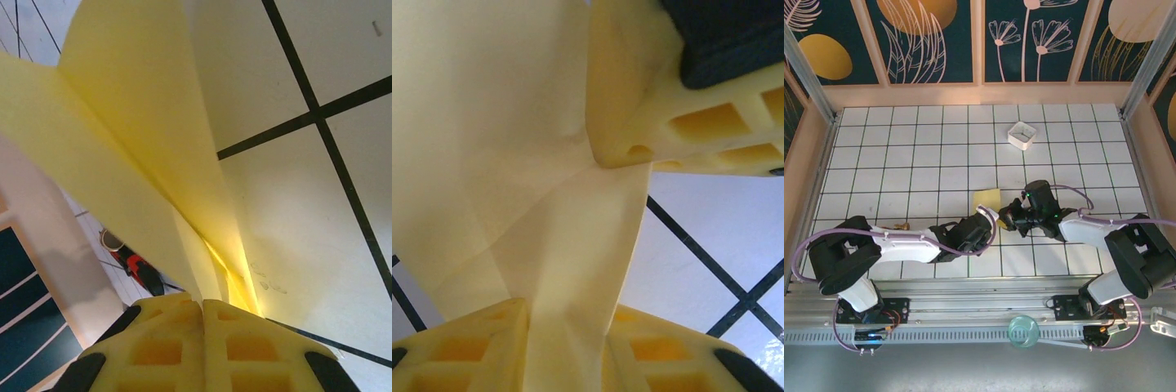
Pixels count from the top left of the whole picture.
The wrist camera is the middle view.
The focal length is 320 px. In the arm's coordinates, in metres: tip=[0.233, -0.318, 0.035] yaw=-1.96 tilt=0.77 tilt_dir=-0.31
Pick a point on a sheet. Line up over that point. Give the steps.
Sheet: at (457, 123)
Going straight down, the gripper lands at: (562, 312)
Offset right in the image ≈ -0.046 m
Offset up in the image ≈ 0.077 m
Image right, in the arm's axes = (cos(yaw), sin(yaw)) = (cos(-1.96), sin(-1.96)) = (-0.379, -0.925)
Image up, in the arm's axes = (-sin(yaw), cos(yaw)) = (0.925, -0.379)
Move = offset right × image right + offset up × image up = -0.046 × (-0.379, -0.925) + 0.077 × (0.925, -0.379) = (0.089, 0.013) m
Target = tip + move = (0.233, -0.318) + (0.089, 0.013) = (0.322, -0.305) m
Length of the move = √(0.089² + 0.013²) = 0.090 m
Lined up before the move (within 0.02 m)? 0.090 ≥ 0.02, so no
